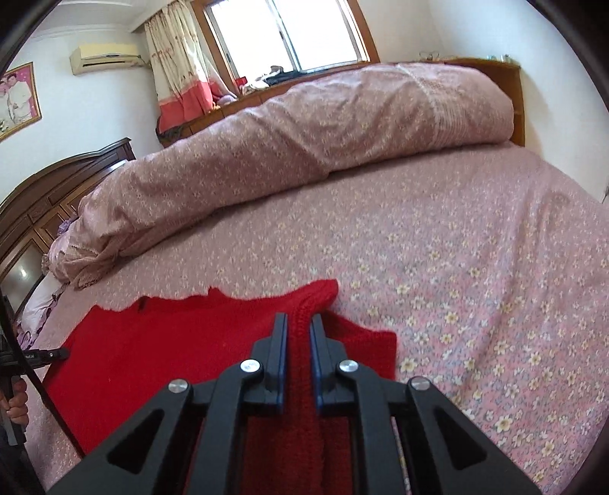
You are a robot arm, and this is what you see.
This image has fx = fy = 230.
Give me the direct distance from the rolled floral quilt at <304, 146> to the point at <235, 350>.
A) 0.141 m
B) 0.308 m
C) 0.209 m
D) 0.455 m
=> B
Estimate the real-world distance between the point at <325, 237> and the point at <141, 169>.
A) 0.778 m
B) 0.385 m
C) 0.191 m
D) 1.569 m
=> B
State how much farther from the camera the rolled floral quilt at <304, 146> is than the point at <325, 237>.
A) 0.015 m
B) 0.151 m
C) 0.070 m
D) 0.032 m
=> C
